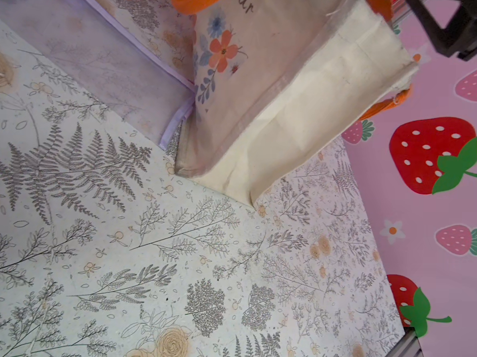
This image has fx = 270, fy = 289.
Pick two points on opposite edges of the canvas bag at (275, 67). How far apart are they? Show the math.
Actual span: about 25.2 cm
Edge pixels: (179, 141), (365, 1)
Span in the image = sqrt((365 - 179)^2 + (141 - 1)^2) = 233 px
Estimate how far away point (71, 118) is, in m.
0.291
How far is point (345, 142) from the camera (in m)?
0.765
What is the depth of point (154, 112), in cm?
36.1
